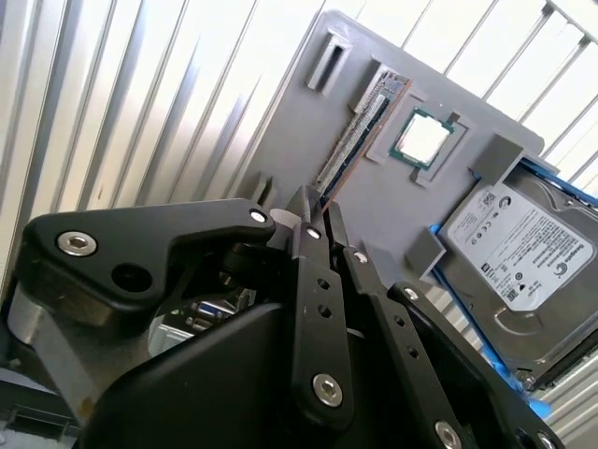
Kindly provide the distance between the ram @ [360, 130] and the square CPU chip @ [420, 141]. In cm, please. Answer in a sentence.
The real-world distance between the ram @ [360, 130] and the square CPU chip @ [420, 141] is approximately 15.2 cm.
Say the depth of the ram @ [360, 130]. In cm, please. Answer in a sentence.
Looking through the camera, the ram @ [360, 130] is about 14.0 cm away.
Where along the depth axis is point [524, 26], counting from the camera? In cm, please. Answer in a sentence.
Relative to the camera, point [524, 26] sits at a depth of 25.7 cm.
Please compute the straight-line distance between point [564, 172] and point [277, 138]. In cm, please. Answer in a sentence.
In the real scene, point [564, 172] and point [277, 138] are separated by 24.7 cm, point to point.
Now find how far point [171, 288] is from point [88, 65]. In cm, please. Answer in a sentence.
A straight line from point [88, 65] to point [171, 288] would be 23.6 cm long.
What is the depth value of the square CPU chip @ [420, 141]? In cm, please. Answer in a sentence.
Seen from the camera, the square CPU chip @ [420, 141] lies at a depth of 27.4 cm.
Can you estimate how far point [524, 26] is from point [121, 153]? In cm, please. Answer in a sentence.
The distance of point [121, 153] from point [524, 26] is about 30.9 cm.
